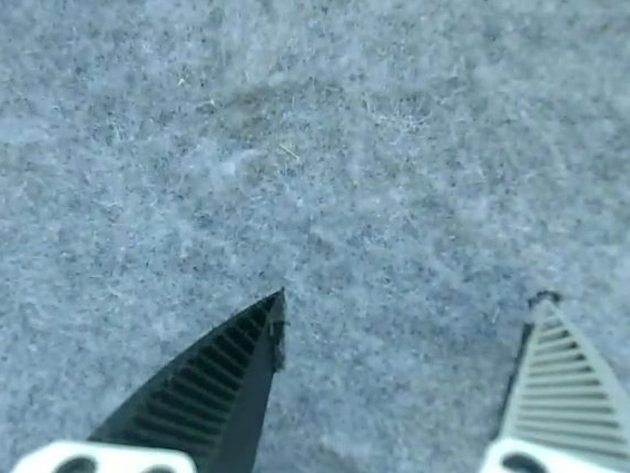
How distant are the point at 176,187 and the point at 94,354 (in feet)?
0.171

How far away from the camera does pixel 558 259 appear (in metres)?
0.125

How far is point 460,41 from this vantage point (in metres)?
0.129

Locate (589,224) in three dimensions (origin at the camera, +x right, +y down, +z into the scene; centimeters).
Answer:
(6.6, -0.3, 12.4)

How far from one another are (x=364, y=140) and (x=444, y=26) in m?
0.035

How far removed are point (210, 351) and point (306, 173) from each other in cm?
5.3

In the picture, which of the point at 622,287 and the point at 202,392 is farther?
the point at 622,287

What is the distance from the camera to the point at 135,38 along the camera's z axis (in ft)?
0.465

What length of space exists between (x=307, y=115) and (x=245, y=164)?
21 millimetres

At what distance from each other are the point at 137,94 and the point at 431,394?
0.113 metres

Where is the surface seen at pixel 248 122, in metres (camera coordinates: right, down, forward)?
(-0.018, -0.031, 0.136)

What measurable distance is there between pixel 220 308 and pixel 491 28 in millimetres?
101

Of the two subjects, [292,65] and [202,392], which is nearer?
[202,392]

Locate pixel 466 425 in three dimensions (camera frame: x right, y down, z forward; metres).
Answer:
(0.037, 0.047, 0.126)

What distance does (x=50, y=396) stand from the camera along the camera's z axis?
14.1cm

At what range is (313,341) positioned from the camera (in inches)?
5.19

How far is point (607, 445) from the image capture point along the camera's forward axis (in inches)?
3.06

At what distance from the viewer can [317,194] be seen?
5.23 inches

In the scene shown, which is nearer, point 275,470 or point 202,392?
point 202,392

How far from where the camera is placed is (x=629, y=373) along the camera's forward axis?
0.400 ft

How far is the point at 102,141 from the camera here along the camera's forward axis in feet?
0.464
